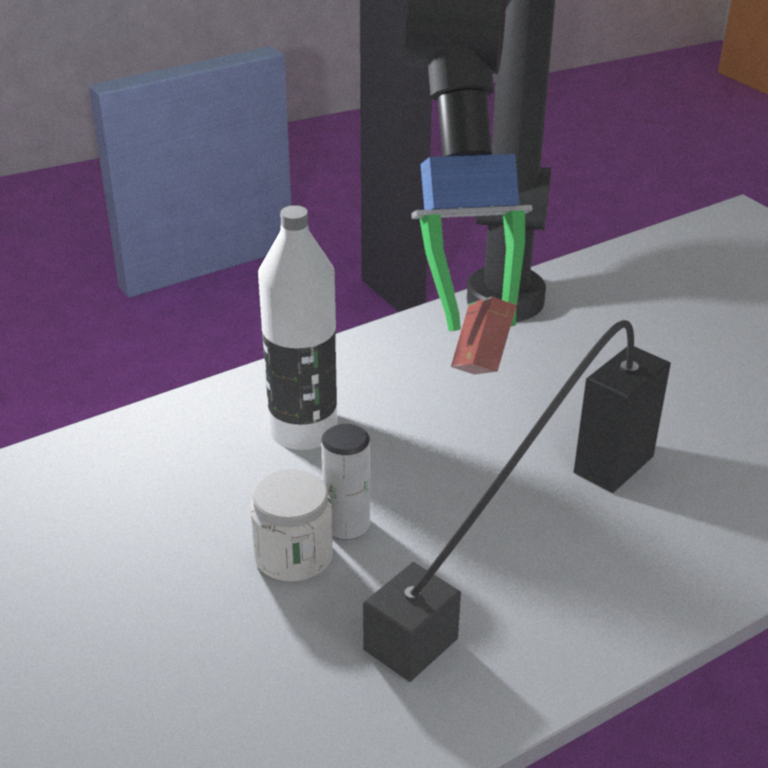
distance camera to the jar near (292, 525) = 124 centimeters
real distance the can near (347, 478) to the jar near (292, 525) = 9 centimeters
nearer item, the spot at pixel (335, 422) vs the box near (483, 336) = The box near (483, 336)
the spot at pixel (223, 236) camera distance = 309 centimeters
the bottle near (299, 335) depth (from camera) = 137 centimeters
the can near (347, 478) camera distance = 129 centimeters
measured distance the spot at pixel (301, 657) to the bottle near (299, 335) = 37 centimeters
